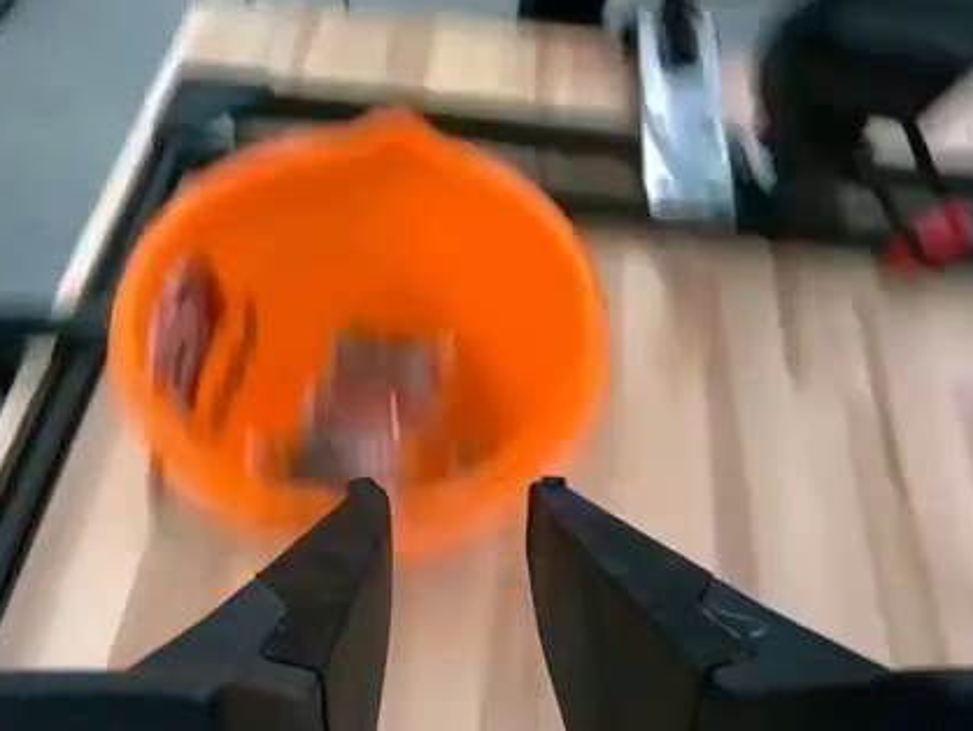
Is the gripper's aim off the orange round plastic bucket at pixel 364,224 by no more than 1.4 cm? Answer yes or no. No.
Tell me the distance between the camera and the orange round plastic bucket at pixel 364,224. Give it in centimeters. Tell me briefly. The depth is 32.4 cm.
